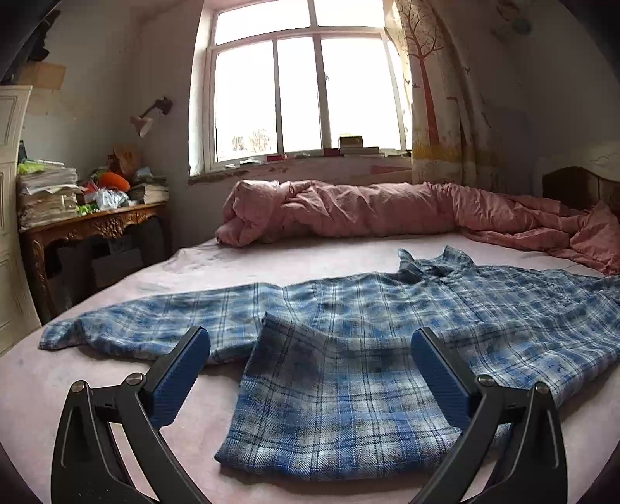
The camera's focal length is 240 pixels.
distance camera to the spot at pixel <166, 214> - 121.8 cm
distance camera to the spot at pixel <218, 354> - 22.2 cm
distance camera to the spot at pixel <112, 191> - 87.5 cm
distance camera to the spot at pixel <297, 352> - 20.2 cm
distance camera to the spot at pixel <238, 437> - 12.9 cm
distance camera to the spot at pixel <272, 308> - 33.7 cm
